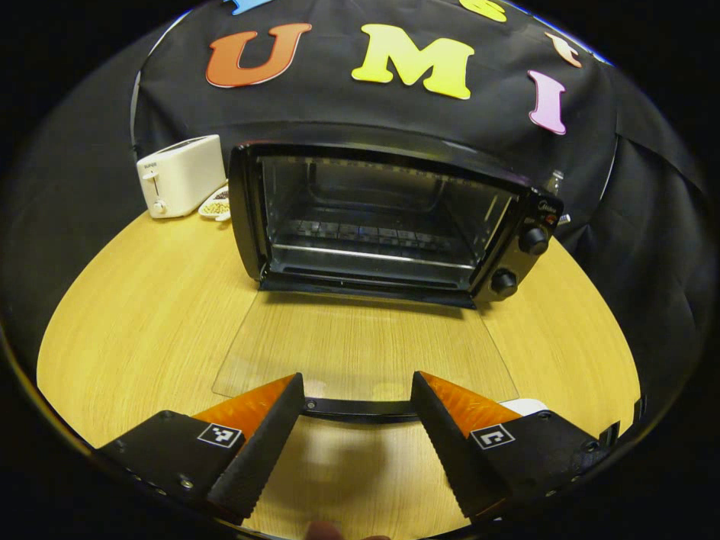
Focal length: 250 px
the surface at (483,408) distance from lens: 0.091 m
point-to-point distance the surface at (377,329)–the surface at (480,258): 0.156 m
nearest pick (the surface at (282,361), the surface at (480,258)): the surface at (282,361)
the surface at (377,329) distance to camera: 0.270 m
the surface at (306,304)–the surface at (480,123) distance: 0.722 m
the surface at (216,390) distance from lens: 0.180 m
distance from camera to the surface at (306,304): 0.285 m
